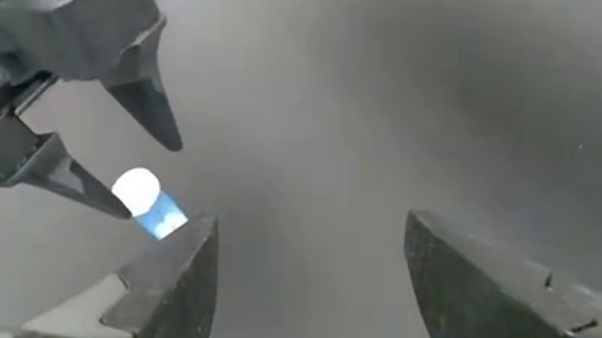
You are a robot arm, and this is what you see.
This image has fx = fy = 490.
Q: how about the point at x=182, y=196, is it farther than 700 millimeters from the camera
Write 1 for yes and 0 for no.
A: 0
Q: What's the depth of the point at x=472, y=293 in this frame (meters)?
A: around 0.081 meters
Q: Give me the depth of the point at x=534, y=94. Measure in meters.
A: around 0.312 meters
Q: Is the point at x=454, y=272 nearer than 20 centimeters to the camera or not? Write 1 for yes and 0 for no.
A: 1
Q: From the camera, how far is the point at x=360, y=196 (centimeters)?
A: around 30.5 centimeters
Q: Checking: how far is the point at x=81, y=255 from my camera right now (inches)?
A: around 13.2 inches
